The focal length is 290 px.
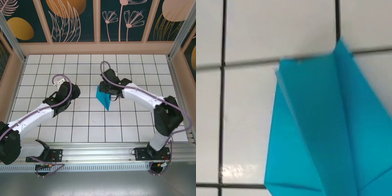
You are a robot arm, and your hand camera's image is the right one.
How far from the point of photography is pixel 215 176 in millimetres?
236

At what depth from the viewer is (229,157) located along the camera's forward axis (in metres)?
0.236

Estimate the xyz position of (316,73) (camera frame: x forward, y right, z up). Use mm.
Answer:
(208, 16, 17)

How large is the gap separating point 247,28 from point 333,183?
5.78 inches

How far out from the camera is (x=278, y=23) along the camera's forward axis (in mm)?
245

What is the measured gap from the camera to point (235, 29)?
256 mm

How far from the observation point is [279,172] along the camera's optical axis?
8.68 inches

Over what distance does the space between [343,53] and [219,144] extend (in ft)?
0.408

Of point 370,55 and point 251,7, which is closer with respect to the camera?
point 370,55

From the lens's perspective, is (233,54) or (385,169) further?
(233,54)

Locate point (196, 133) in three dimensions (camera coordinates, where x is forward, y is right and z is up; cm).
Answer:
(24.9, -8.3, -3.0)

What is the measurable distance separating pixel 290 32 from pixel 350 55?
2.13 inches

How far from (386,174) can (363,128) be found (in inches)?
1.39

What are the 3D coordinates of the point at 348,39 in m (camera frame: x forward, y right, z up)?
(0.224, 0.042, 0.045)

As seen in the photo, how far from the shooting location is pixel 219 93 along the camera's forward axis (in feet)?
0.818

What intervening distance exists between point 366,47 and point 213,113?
0.135m

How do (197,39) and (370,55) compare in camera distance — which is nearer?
(370,55)

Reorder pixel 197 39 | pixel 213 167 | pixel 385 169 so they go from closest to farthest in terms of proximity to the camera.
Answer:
pixel 385 169
pixel 213 167
pixel 197 39

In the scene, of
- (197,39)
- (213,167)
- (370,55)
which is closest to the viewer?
(370,55)

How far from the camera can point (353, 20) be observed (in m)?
0.226

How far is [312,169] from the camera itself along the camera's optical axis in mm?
213

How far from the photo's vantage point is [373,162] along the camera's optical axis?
0.199 m

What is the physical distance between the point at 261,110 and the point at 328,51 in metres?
0.070
